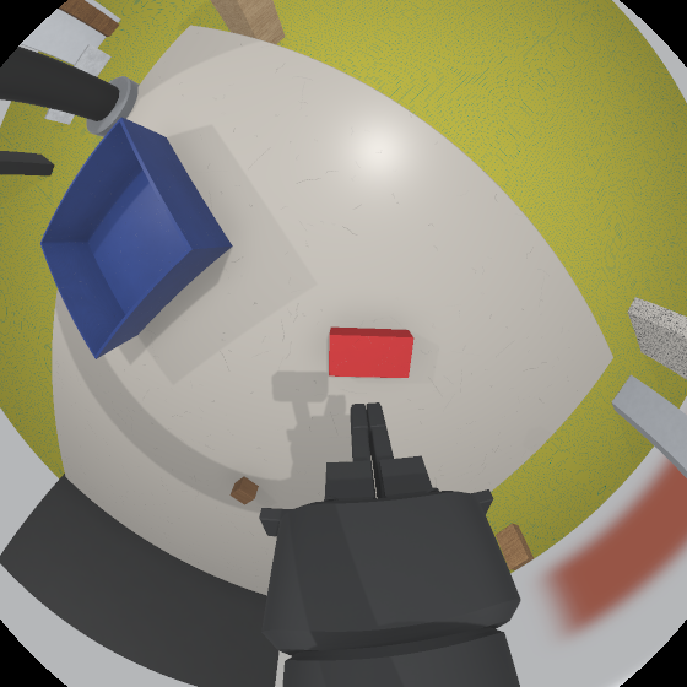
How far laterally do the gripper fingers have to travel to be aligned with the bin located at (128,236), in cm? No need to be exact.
The left/right gap between the gripper fingers and the bin located at (128,236) measures 27 cm left.
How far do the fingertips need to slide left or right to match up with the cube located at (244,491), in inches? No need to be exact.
The off-center distance of the cube located at (244,491) from the gripper centerline is 6 in left.
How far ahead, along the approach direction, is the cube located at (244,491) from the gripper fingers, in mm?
Projected onto the approach axis, the distance from the fingertips to the cube located at (244,491) comes to 122 mm.
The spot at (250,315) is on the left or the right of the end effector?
To center on the spot at (250,315), the arm must translate left.
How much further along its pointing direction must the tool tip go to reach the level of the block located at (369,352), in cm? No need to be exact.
The remaining forward travel before the fingers are even with the block located at (369,352) is 12 cm.
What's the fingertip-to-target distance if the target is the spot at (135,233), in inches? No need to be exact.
The distance separating the spot at (135,233) from the fingertips is 13 in.
